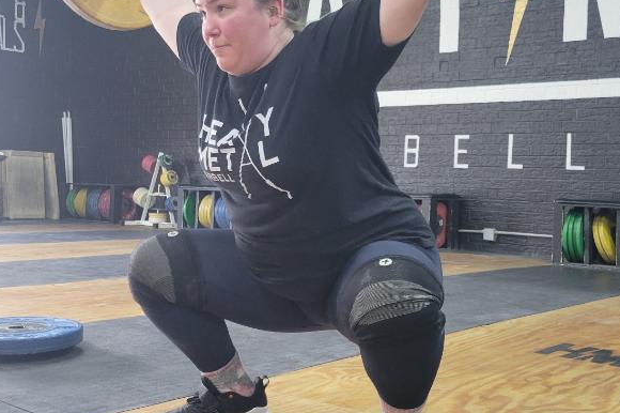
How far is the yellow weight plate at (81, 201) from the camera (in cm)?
847.7
